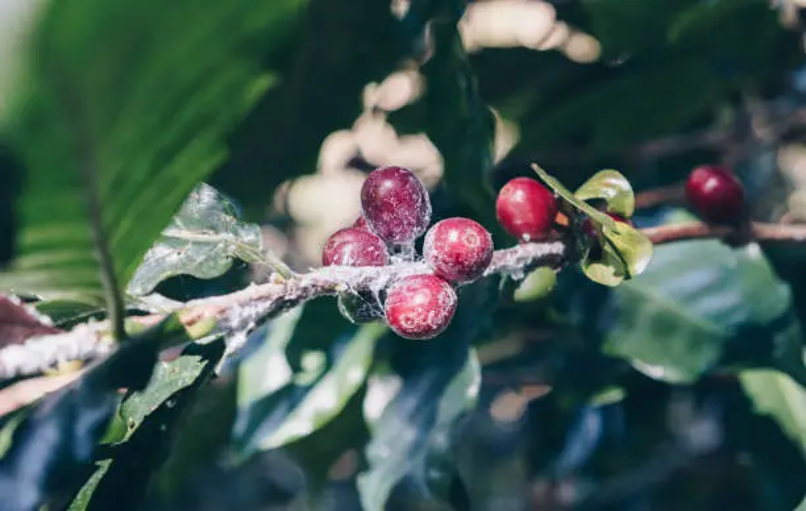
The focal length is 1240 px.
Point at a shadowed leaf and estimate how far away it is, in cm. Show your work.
Location: (199, 242)
Endpoints: (129, 282), (240, 220)
Size in the image = √((240 − 129)² + (282 − 220)²) = 127 px
True size ≈ 2.8 cm
Distance = focal length × true size / size in the image = 1240 × 2.8 / 127 = 27.3 cm
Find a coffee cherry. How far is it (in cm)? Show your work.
Location: (395, 204)
Endpoints: (377, 170), (414, 240)
Size in the image = √((414 − 377)² + (240 − 170)²) = 79 px
True size ≈ 1.7 cm
Distance = focal length × true size / size in the image = 1240 × 1.7 / 79 = 26.7 cm
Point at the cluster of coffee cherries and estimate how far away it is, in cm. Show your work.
Location: (397, 244)
Endpoints: (370, 173), (441, 331)
Size in the image = √((441 − 370)² + (331 − 173)²) = 173 px
True size ≈ 3.6 cm
Distance = focal length × true size / size in the image = 1240 × 3.6 / 173 = 25.8 cm
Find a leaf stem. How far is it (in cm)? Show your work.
Location: (92, 202)
Endpoints: (61, 73), (121, 339)
Size in the image = √((121 − 61)² + (339 − 73)²) = 273 px
True size ≈ 4.4 cm
Distance = focal length × true size / size in the image = 1240 × 4.4 / 273 = 20.0 cm
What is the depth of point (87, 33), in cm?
17.7
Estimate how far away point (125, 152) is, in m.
0.199
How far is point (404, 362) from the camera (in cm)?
34.8
